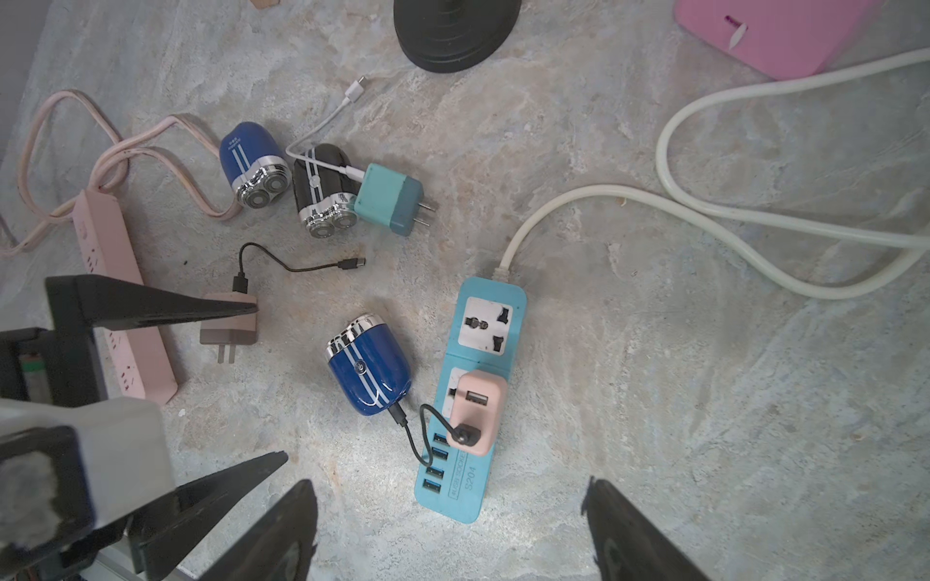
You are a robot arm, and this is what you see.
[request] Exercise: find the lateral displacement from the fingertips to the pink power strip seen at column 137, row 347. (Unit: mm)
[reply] left by 300
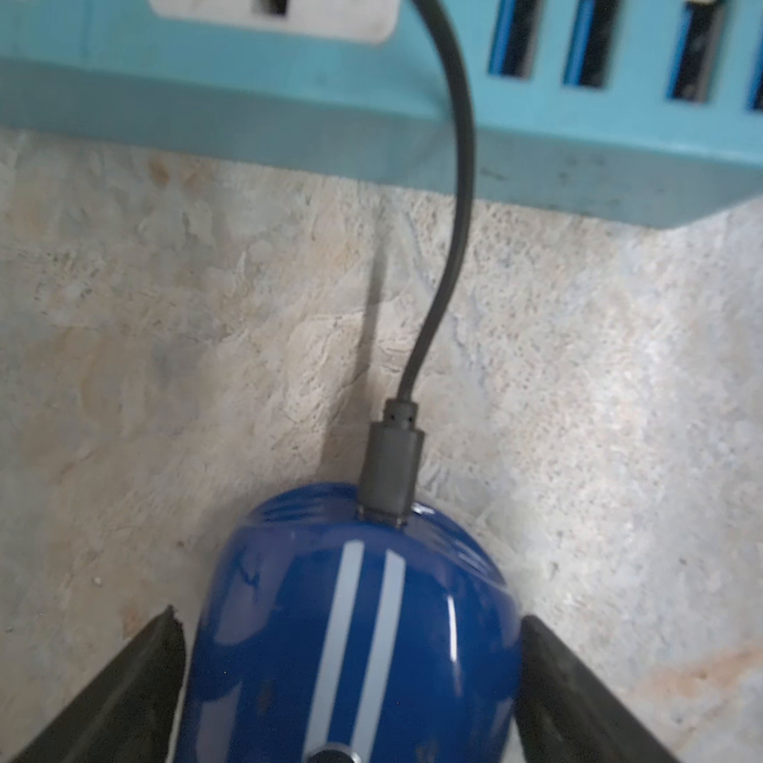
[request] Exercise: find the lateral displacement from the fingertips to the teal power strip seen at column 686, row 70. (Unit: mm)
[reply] right by 44
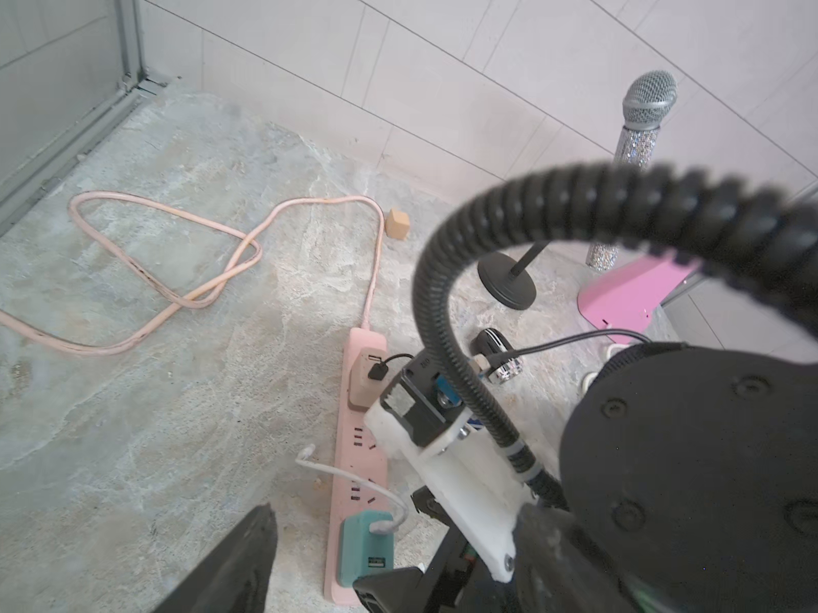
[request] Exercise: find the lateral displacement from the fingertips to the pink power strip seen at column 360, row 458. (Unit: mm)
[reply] left by 32
